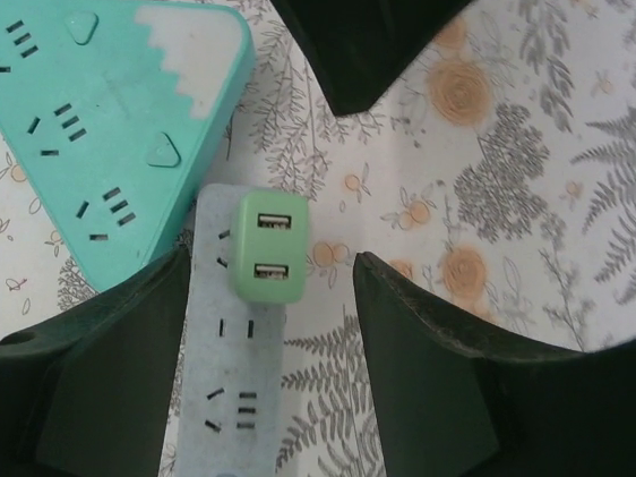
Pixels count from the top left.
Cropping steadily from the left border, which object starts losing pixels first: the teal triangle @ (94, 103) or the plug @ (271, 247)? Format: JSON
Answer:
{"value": "the teal triangle"}
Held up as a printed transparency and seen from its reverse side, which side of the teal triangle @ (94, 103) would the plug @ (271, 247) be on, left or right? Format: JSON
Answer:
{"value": "left"}
